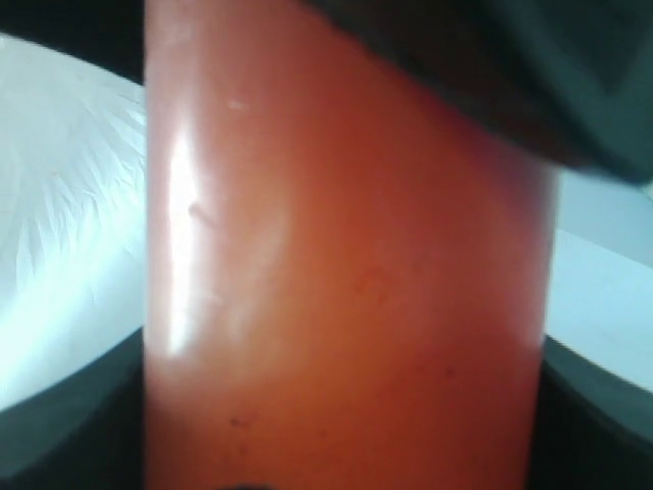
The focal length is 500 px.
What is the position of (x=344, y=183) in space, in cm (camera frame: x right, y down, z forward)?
(0.3, -0.5, 6.9)

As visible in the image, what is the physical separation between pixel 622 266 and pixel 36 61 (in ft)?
1.595

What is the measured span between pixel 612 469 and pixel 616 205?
44.7 centimetres

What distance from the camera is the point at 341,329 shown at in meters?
0.072

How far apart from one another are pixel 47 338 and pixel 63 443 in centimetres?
29.1

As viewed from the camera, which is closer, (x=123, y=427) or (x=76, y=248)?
(x=123, y=427)

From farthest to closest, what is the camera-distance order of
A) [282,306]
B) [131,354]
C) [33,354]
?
1. [33,354]
2. [131,354]
3. [282,306]

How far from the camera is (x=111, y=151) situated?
354mm

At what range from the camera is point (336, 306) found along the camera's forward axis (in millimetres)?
71

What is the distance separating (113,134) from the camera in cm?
35.7

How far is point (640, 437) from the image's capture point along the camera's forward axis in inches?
2.75

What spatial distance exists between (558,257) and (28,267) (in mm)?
400

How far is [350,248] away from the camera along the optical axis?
70 mm

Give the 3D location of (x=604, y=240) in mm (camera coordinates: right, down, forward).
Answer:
(240, 15, 436)

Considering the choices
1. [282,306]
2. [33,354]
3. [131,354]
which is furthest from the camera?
[33,354]

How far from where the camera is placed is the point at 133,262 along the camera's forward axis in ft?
1.104

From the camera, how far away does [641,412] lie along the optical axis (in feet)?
0.252

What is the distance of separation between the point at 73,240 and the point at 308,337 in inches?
12.26

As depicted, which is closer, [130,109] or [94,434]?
[94,434]

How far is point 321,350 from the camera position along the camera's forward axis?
72 millimetres

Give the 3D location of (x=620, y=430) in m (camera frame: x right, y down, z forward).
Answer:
(0.042, 0.030, 0.072)

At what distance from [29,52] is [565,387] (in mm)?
392

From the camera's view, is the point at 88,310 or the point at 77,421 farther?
the point at 88,310
